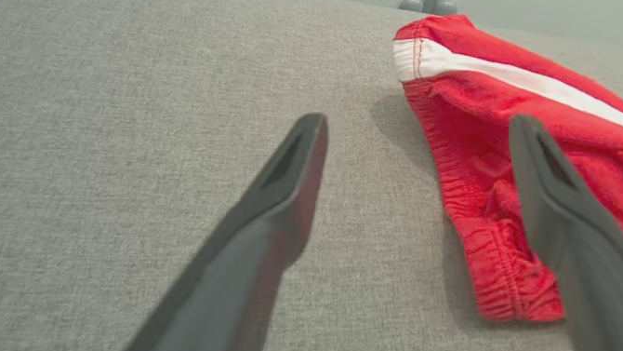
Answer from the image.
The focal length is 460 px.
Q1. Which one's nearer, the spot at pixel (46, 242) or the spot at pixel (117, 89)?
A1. the spot at pixel (46, 242)

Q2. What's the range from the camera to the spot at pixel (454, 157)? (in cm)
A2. 24.5 centimetres

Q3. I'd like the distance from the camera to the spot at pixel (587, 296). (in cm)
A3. 6.4 centimetres

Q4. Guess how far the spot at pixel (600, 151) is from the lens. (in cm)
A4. 18.9 centimetres

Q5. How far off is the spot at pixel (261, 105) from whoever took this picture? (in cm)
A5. 27.1 centimetres

